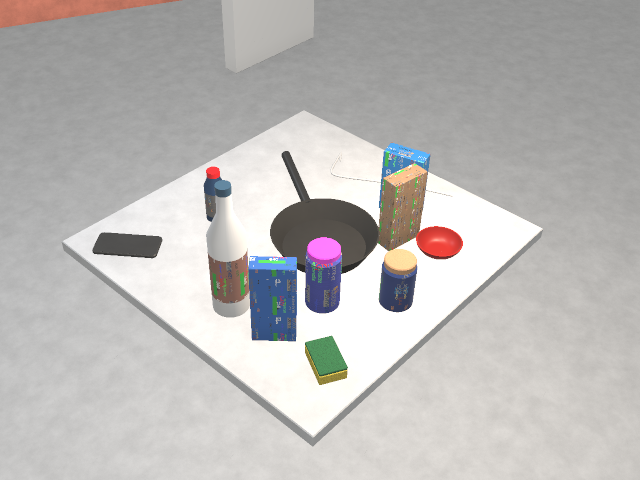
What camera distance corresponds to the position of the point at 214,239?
4.710ft

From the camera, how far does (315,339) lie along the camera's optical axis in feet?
4.970

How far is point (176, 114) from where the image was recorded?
10.894ft

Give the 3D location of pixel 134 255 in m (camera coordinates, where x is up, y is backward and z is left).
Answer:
(-0.034, -1.683, 0.403)

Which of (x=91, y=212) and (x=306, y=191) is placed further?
(x=91, y=212)

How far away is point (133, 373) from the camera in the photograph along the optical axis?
223.2 cm

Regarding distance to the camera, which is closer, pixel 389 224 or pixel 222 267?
pixel 222 267

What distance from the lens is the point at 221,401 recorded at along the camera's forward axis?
2.162 meters

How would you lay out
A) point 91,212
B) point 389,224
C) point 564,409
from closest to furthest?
1. point 389,224
2. point 564,409
3. point 91,212

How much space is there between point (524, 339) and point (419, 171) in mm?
944

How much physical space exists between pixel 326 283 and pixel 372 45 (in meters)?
2.591

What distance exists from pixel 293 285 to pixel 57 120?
221.1 cm

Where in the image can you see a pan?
(322, 224)

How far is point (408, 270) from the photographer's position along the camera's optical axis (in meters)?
1.502

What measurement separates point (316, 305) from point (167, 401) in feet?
2.639

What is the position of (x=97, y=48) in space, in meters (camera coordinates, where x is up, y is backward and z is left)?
(0.932, -3.771, 1.083)

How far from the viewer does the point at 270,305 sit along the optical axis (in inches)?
56.93

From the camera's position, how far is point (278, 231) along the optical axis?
1727 millimetres

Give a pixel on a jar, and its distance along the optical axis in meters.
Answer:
[323, 275], 1.493 meters
